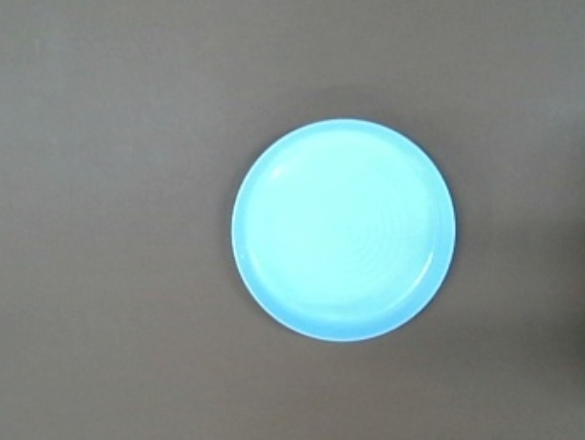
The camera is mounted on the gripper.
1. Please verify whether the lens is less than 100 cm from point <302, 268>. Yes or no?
Yes
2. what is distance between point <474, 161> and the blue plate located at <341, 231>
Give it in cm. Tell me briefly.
~12.6 cm
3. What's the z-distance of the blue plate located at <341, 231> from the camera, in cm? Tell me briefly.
56.0 cm from the camera.
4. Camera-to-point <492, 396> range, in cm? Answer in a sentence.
I'd say 57.2 cm.
